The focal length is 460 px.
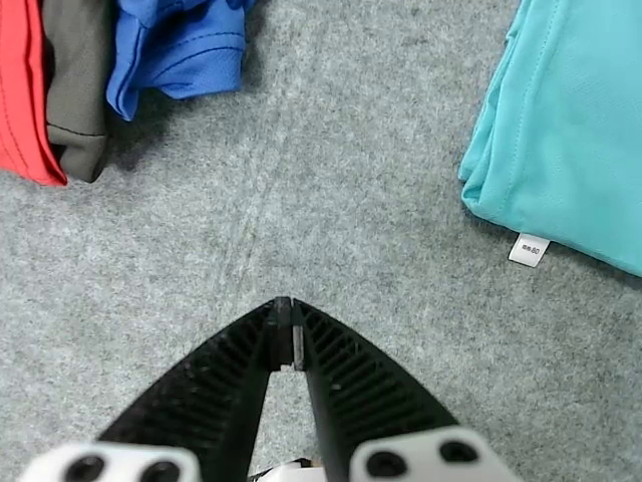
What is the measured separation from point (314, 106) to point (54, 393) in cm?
19.8

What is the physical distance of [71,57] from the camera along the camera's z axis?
0.17m

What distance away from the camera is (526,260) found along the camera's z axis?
21.9 centimetres

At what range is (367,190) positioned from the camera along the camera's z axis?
0.724ft

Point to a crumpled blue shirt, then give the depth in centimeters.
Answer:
(175, 46), 18.6 centimeters

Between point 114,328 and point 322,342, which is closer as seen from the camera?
point 322,342

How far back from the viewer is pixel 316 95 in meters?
0.22

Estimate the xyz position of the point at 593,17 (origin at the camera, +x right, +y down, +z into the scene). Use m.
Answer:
(0.124, -0.094, 0.198)

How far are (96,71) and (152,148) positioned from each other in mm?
52

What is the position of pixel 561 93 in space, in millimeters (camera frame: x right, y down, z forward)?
(111, -62, 201)

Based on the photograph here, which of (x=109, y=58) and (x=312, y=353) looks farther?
(x=109, y=58)

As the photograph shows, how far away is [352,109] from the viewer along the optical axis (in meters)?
0.22

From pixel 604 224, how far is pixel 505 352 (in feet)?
0.24

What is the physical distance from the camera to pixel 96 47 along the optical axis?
17.2cm

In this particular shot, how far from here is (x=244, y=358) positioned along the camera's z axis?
0.344 ft

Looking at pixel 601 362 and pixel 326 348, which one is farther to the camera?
pixel 601 362

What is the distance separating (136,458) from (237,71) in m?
0.16

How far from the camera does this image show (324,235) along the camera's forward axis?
224mm
